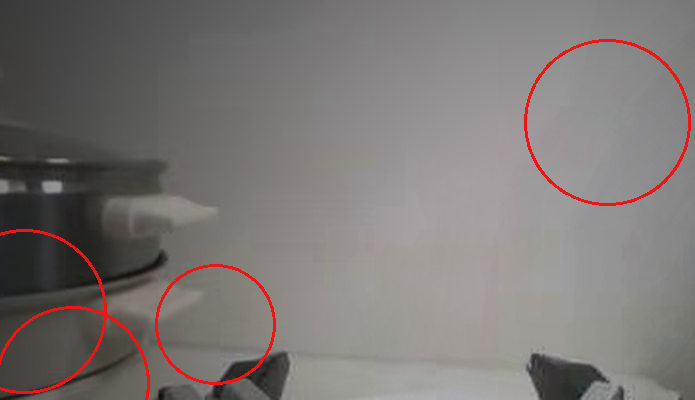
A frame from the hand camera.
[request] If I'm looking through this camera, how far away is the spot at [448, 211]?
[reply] I'd estimate 29.4in.
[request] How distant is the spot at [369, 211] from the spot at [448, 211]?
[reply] It's about 3.7in.
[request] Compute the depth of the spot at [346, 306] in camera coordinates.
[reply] 29.8in, roughly.
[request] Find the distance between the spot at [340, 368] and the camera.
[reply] About 28.1in.
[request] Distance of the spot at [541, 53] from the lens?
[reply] It's roughly 28.7in from the lens.
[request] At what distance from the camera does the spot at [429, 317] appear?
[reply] I'd say 29.8in.
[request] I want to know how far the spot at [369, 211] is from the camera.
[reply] 29.4in, roughly.
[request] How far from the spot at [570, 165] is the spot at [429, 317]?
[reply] About 9.8in, straight-line.
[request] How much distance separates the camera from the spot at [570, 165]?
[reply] Maybe 29.2in.
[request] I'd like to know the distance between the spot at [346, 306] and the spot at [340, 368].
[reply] Around 3.0in, point to point.
